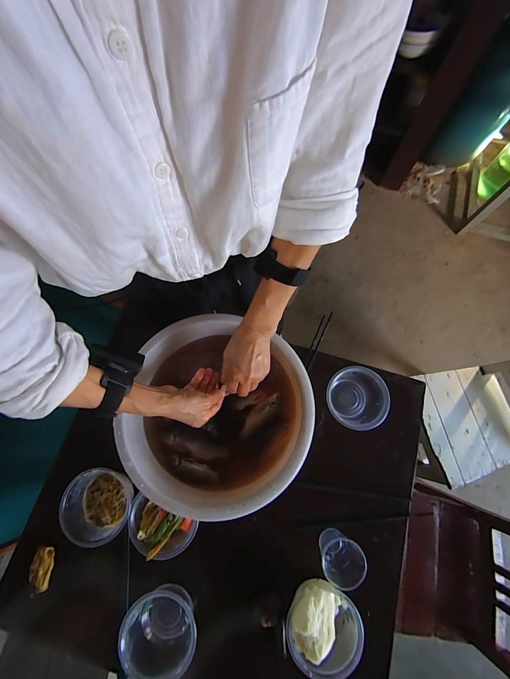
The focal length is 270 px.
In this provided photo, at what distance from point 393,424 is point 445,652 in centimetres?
106.9

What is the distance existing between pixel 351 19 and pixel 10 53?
18.0 cm

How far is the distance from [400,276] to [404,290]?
0.084 metres

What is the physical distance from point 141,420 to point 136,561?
30.6 cm

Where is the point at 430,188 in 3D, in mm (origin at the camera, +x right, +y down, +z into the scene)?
(964, -831, 1453)

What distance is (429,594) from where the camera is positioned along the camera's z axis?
2.301ft

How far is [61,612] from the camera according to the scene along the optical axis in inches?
18.59

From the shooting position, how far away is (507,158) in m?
1.339

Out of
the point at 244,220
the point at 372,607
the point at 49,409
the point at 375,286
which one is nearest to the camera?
the point at 244,220

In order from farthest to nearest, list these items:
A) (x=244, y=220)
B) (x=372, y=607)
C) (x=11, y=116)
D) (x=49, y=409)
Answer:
(x=372, y=607) → (x=49, y=409) → (x=244, y=220) → (x=11, y=116)

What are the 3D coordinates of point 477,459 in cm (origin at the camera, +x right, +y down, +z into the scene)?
(66.5, 35.9, 79.3)

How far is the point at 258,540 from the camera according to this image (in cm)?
53.2

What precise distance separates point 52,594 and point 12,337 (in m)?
0.543

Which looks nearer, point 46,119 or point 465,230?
point 46,119

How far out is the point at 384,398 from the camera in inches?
19.70

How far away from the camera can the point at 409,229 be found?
1425 mm

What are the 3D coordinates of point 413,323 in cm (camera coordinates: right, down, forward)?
(76.0, -7.9, 127.0)

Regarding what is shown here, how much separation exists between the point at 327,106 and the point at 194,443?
478mm

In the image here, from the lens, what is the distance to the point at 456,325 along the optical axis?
1233mm

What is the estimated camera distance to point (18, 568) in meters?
0.471

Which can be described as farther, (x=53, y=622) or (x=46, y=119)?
(x=53, y=622)

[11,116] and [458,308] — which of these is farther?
[458,308]

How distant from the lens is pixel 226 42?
14.7 cm
